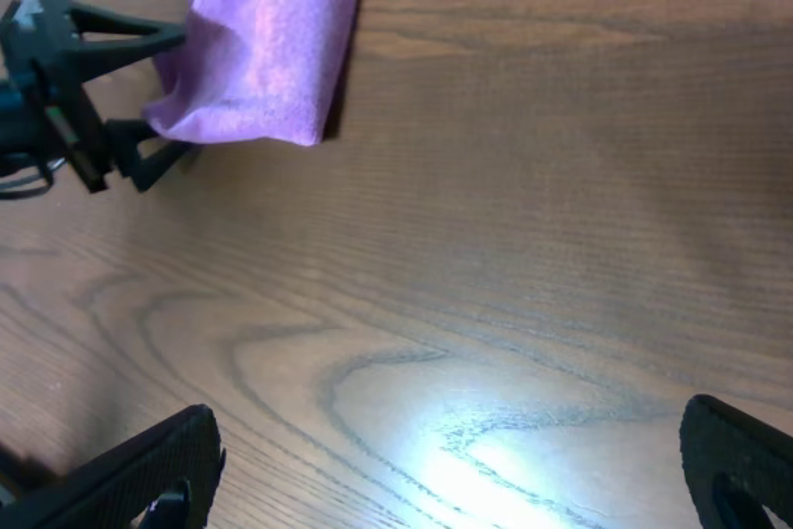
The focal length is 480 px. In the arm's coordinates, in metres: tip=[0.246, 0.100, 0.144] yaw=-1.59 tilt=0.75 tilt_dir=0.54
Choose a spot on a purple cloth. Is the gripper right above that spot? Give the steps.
Purple cloth: at (248, 75)
Spot straight below the gripper: (582, 388)
Error right in the image ~ -0.219 m
Error up in the image ~ 0.212 m
Image right, in the arm's axes = (cos(yaw), sin(yaw)) = (cos(-1.59), sin(-1.59)) = (-0.019, -1.000)
Image up, in the arm's axes = (-sin(yaw), cos(yaw)) = (1.000, -0.019)
Move = error right * image right + error up * image up = -0.219 * (-0.019, -1.000) + 0.212 * (1.000, -0.019) = (0.216, 0.215) m
Target = tip + move = (0.246, 0.100) + (0.216, 0.215) = (0.462, 0.315) m
Distance to move = sqrt(0.216**2 + 0.215**2) = 0.305 m
Lined up (within 0.02 m)? 0.305 >= 0.02, so no
